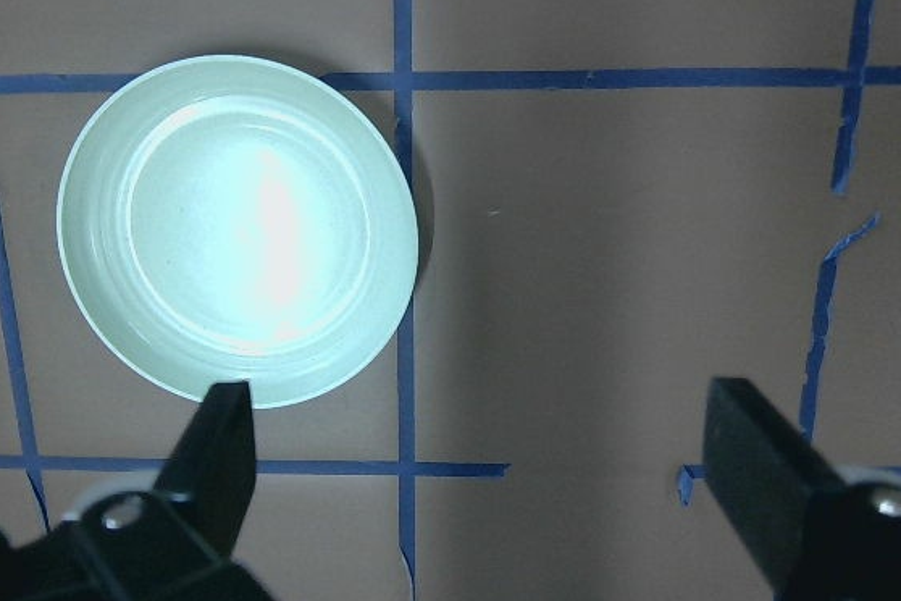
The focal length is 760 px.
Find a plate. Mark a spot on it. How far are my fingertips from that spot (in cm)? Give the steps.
Where the fingertips would meet: pixel (477, 399), depth ≈ 15.9 cm
Plate: pixel (236, 222), depth ≈ 42.4 cm
Ahead = object depth - fingertip depth = 42.4 - 15.9 = 26.5 cm
Right of the fingertips ≈ -11.6 cm
Down from the fingertips ≈ -3.5 cm
Distance = √(ahead² + right² + down²) = √(26.5² + (-11.6)² + (-3.5)²) = 29.1 cm
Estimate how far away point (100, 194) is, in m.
0.415
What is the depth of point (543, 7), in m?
0.395
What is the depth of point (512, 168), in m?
0.416
